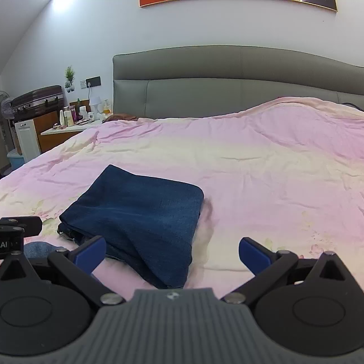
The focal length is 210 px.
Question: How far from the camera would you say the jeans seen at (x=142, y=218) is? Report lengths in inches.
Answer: About 15 inches.

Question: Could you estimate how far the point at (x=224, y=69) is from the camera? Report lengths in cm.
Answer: Looks like 115 centimetres.

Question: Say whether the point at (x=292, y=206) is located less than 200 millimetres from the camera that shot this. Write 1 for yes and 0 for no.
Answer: 0

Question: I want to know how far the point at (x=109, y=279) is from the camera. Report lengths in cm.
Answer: It's roughly 30 centimetres from the lens.

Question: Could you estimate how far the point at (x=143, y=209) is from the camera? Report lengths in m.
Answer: About 0.43 metres from the camera.

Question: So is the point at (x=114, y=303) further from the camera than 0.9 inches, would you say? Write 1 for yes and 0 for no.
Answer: 1

